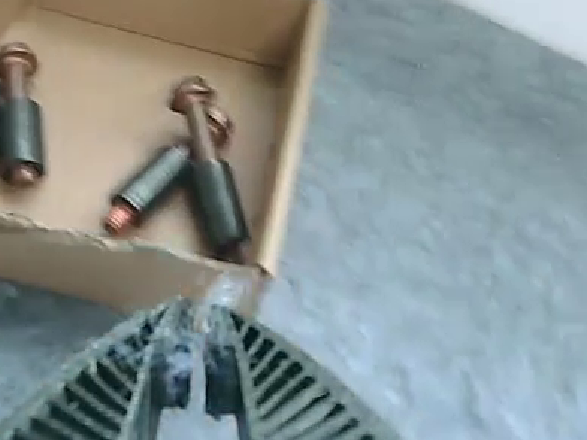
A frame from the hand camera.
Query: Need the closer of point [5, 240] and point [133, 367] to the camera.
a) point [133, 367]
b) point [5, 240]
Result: a)
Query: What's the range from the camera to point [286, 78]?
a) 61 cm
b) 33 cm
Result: b)
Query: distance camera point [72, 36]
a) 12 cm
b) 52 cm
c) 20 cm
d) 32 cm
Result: d)
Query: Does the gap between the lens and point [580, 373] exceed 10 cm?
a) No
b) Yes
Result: b)
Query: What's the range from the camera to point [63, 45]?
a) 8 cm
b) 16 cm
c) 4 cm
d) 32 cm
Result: d)
